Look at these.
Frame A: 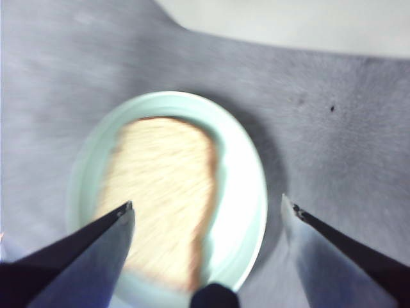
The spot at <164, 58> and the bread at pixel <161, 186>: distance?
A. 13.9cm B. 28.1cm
A. 13.9cm

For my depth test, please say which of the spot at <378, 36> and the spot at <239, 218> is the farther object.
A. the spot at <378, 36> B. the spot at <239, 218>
B. the spot at <239, 218>

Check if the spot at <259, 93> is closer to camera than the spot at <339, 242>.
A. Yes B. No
B. No

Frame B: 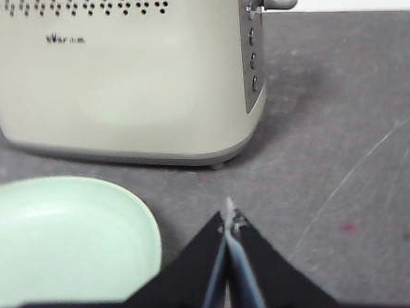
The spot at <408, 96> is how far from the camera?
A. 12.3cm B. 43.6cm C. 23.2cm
B. 43.6cm

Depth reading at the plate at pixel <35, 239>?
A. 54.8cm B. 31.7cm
B. 31.7cm

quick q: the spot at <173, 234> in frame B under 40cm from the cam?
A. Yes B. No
A. Yes

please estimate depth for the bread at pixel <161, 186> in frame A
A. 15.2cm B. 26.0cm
B. 26.0cm

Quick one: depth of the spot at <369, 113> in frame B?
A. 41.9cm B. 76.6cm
A. 41.9cm

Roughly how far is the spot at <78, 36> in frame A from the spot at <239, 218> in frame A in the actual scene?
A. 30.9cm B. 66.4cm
A. 30.9cm

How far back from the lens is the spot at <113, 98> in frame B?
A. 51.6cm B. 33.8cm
B. 33.8cm

